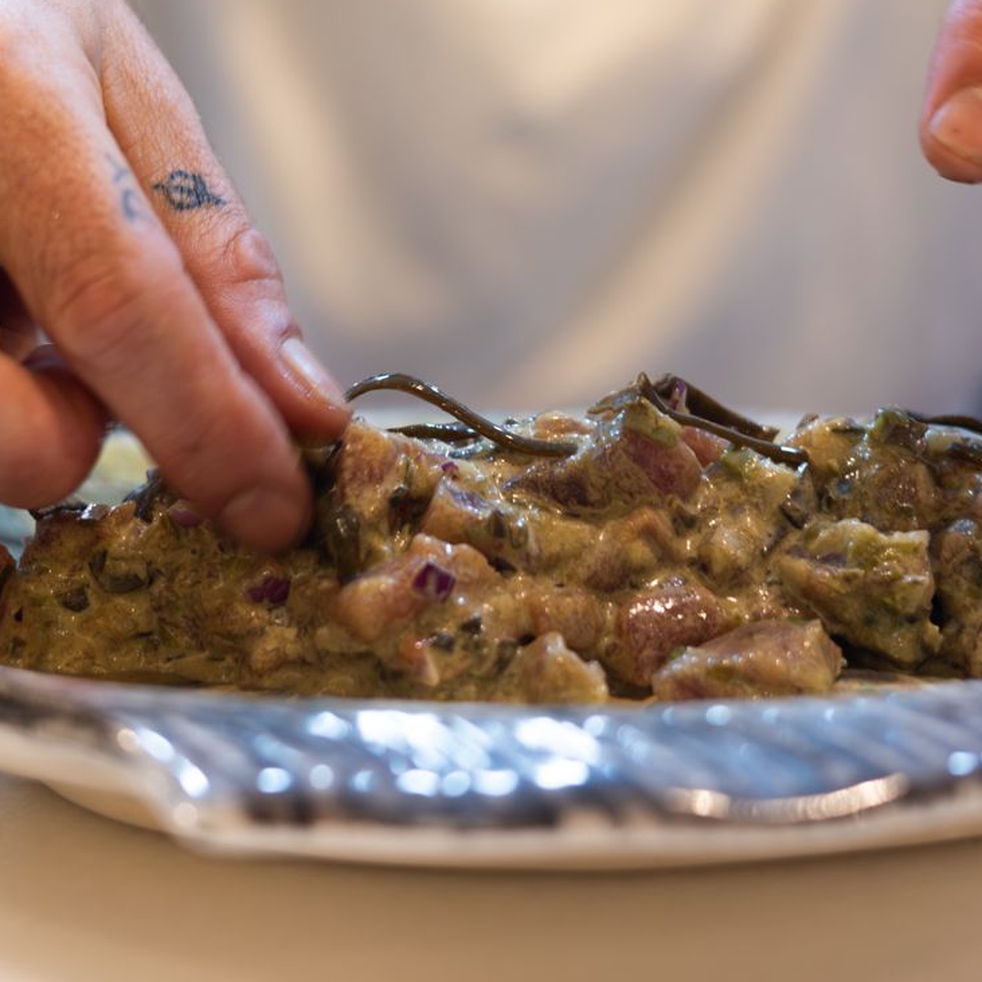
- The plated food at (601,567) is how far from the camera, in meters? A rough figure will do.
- That's 0.44 meters.
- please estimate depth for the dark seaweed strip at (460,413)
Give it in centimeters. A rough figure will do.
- Estimated at 47 centimeters.
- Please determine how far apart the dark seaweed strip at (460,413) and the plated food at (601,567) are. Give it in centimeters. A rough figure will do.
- Straight line: 4 centimeters.
